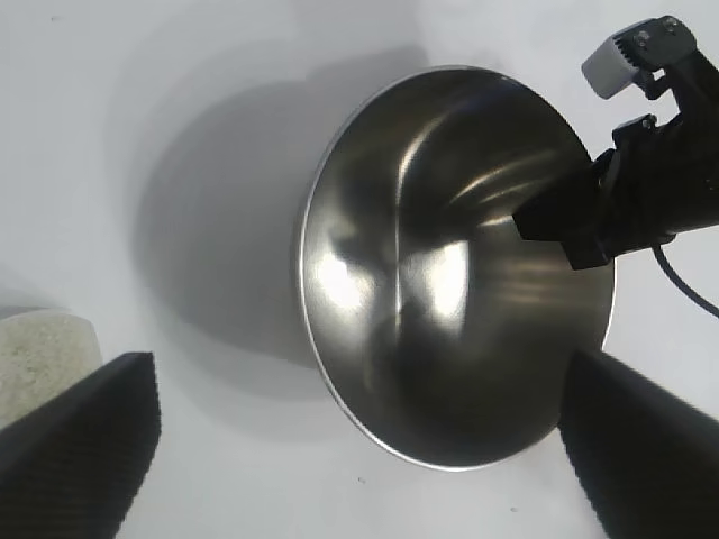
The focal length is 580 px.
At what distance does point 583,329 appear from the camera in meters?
0.346

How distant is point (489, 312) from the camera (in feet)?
1.190

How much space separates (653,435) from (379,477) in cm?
34.1

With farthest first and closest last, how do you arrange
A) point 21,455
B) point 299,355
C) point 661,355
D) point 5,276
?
point 661,355 → point 299,355 → point 5,276 → point 21,455

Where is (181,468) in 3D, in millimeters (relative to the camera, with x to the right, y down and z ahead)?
(-111, 130, 345)

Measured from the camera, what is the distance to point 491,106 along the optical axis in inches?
12.72

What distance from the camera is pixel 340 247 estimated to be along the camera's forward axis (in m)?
0.359

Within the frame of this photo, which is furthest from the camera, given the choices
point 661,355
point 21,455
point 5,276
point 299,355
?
point 661,355

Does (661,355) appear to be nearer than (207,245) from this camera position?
No

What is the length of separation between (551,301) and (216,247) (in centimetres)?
20.8

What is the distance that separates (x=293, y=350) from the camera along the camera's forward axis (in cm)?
37.2

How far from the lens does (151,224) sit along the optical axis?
33.5 centimetres

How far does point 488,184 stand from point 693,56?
123mm

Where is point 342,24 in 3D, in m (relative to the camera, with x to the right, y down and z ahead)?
(-0.017, -0.157, 0.399)

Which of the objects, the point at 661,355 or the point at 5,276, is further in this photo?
the point at 661,355

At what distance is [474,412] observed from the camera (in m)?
0.331

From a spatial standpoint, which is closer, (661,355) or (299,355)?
(299,355)

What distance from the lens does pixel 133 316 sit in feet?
1.086

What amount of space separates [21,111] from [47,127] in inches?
0.54

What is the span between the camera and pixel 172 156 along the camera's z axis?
13.48 inches

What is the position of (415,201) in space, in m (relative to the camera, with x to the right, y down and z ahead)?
(0.030, -0.031, 0.355)

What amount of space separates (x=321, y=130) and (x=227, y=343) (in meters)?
0.150

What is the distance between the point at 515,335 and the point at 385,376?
0.274 ft
